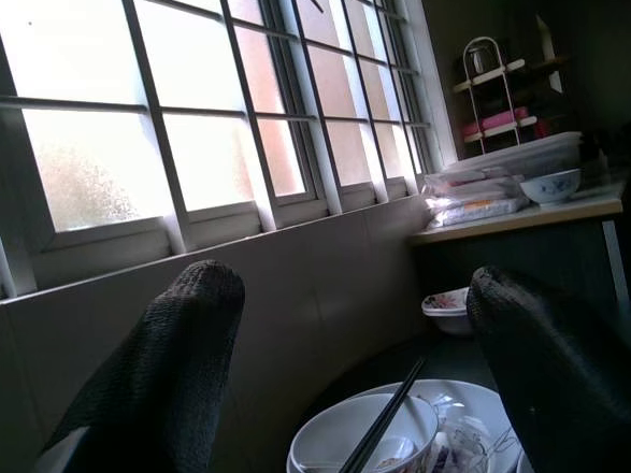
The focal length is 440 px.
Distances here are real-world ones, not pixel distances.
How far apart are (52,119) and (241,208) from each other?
289 mm

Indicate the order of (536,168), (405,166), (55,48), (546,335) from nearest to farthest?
(546,335) < (55,48) < (536,168) < (405,166)

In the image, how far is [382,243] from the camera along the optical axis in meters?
0.883

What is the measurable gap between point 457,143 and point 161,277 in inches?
41.69

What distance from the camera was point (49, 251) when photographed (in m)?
0.481

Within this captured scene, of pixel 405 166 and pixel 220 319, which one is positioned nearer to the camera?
pixel 220 319

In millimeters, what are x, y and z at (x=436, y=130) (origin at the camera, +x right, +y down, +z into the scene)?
(364, -318, 1307)

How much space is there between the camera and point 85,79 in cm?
55.0

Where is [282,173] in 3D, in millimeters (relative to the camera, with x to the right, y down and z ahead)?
(-63, -118, 832)

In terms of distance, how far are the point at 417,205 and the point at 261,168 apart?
0.436m

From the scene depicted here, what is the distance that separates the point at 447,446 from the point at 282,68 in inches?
28.32

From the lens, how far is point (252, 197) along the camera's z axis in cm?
74.4

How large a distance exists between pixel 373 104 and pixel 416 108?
0.247 metres

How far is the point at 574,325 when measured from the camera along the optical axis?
68mm

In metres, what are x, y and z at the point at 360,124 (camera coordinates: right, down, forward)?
(0.106, -0.265, 1.035)

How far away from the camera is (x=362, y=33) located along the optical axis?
113.0 centimetres

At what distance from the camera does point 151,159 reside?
0.590 m

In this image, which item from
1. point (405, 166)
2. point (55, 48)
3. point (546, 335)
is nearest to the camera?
point (546, 335)

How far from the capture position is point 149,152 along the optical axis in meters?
0.588

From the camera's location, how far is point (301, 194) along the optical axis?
85.3 centimetres

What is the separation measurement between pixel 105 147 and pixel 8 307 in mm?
254

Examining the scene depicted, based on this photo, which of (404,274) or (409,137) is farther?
(409,137)
